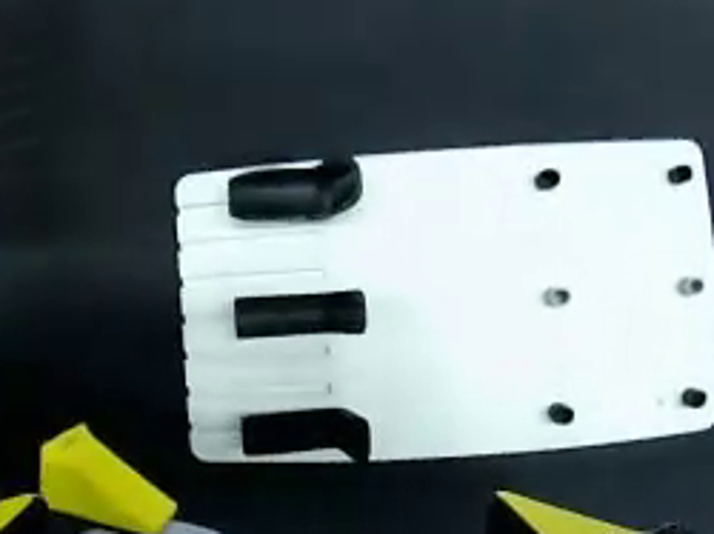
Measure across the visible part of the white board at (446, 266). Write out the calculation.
Physical size ≈ 15.7 cm
Edge pixels: (439, 154), (459, 456)
Size in pixels = √((459 - 439)² + (456 - 154)²) = 303 px
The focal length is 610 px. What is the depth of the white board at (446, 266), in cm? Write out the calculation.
Distance from the camera = focal length × physical size / size in pixels = 610 × 15.7 / 303 = 31.6 cm
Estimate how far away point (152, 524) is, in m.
0.154
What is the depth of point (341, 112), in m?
0.316
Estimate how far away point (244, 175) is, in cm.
29.6
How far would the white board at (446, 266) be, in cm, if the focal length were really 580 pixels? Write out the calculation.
Distance from the camera = focal length × physical size / size in pixels = 580 × 15.7 / 303 = 30.1 cm
